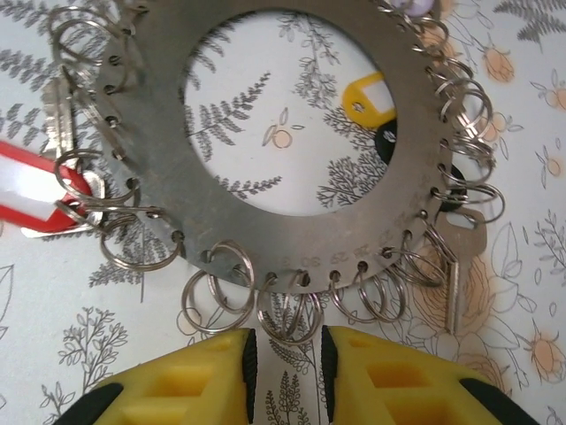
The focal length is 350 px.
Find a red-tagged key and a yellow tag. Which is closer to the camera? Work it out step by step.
Red-tagged key: at (30, 189), depth ≈ 10.5 cm
Yellow tag: at (368, 104), depth ≈ 14.5 cm
Comparison: 10.5 < 14.5
Answer: red-tagged key
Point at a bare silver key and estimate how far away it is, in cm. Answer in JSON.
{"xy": [466, 243], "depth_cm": 14.6}
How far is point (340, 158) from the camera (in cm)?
13.8
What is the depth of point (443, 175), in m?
0.144
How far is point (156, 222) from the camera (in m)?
0.114
